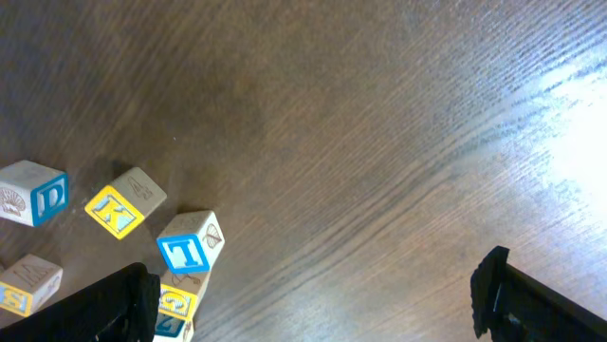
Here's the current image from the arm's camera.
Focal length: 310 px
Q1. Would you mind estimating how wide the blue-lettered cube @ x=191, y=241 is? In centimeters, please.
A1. Approx. 4.5 centimeters

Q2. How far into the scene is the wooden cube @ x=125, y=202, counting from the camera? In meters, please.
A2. Approx. 0.192 meters

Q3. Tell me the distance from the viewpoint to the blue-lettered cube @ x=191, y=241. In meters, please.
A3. Approx. 0.200 meters

